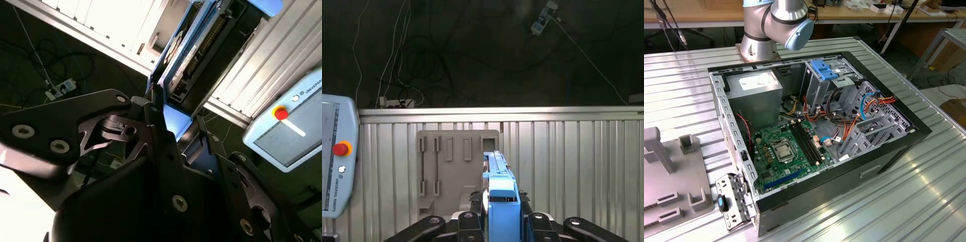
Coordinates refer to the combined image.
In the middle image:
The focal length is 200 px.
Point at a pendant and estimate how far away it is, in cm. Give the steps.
Position in the image: (337, 171)
Edges: (340, 96), (340, 214)
Span in the image = 214 - 96 = 118 px
Actual span ≈ 28.6 cm
Depth = focal length * actual span / span in the image = 200 * 28.6 / 118 = 48.5 cm
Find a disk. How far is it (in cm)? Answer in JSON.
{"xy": [501, 191], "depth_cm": 13.3}
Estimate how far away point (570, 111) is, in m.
0.514
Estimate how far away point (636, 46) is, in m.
1.362
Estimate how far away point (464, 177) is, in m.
0.504
